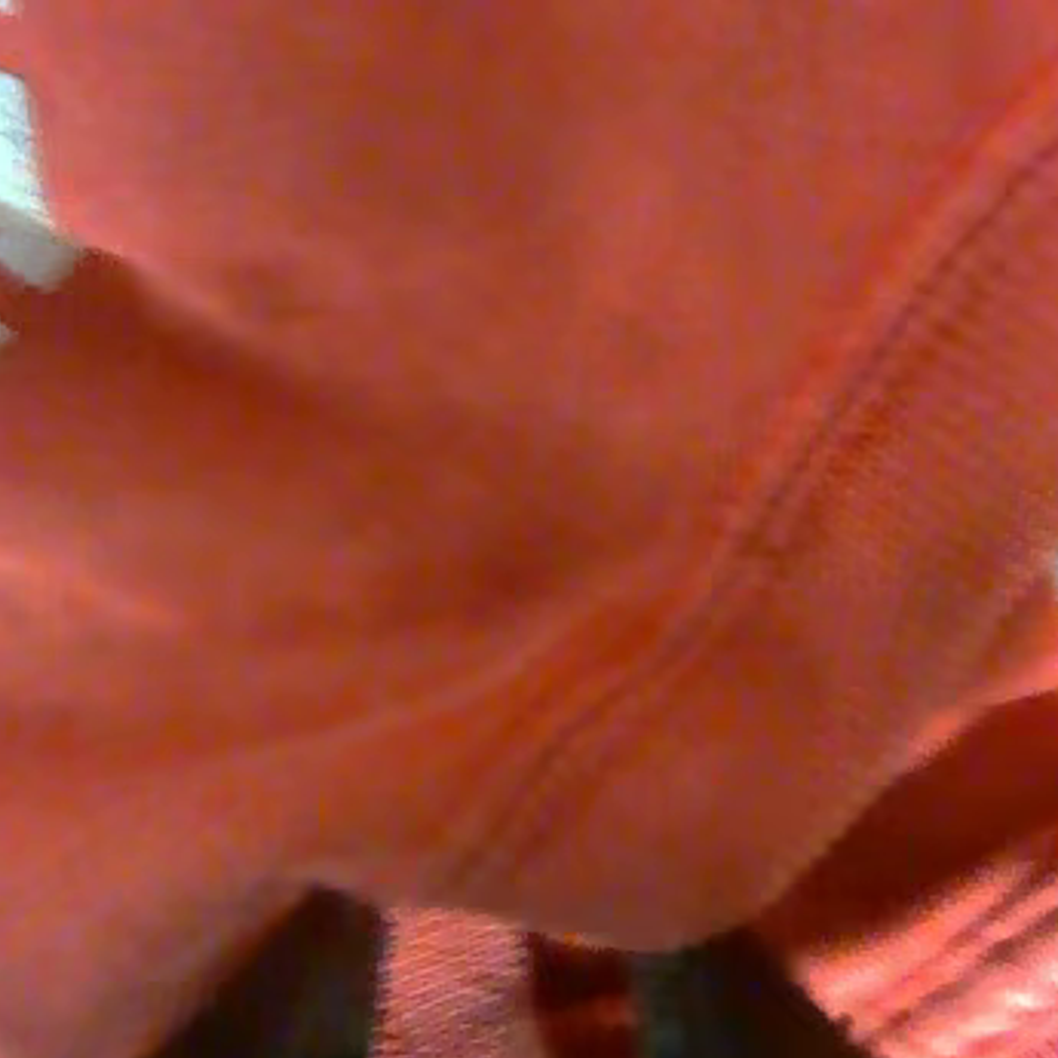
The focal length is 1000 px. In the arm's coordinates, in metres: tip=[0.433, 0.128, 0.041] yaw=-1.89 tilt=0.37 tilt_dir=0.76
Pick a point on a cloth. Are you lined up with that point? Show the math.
Cloth: at (354, 446)
Spot straight below the gripper: (504, 913)
Offset right in the picture ≈ -0.014 m
Offset up in the picture ≈ 0.044 m
Picture right, in the arm's axes = (cos(yaw), sin(yaw)) = (cos(-1.89), sin(-1.89)) = (-0.314, -0.949)
Picture up, in the arm's axes = (-sin(yaw), cos(yaw)) = (0.949, -0.314)
Move = offset right * picture right + offset up * picture up = -0.014 * (-0.314, -0.949) + 0.044 * (0.949, -0.314) = (0.046, -0.001) m
New position = tip + move = (0.433, 0.128) + (0.046, -0.001) = (0.479, 0.127) m
Distance to move = sqrt(0.046^2 + (-0.001)^2) = 0.046 m
Lined up (within 0.02 m)? 0.046 >= 0.02, so no
